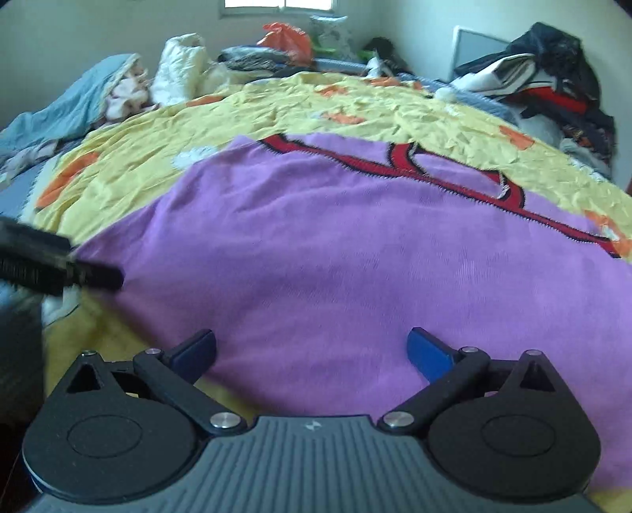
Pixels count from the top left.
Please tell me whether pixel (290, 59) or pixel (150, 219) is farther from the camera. Pixel (290, 59).
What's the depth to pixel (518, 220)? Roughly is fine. 23 centimetres.
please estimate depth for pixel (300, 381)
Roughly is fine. 13 centimetres.
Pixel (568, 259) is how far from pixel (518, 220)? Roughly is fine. 6 centimetres.
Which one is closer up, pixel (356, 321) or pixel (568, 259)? Pixel (356, 321).
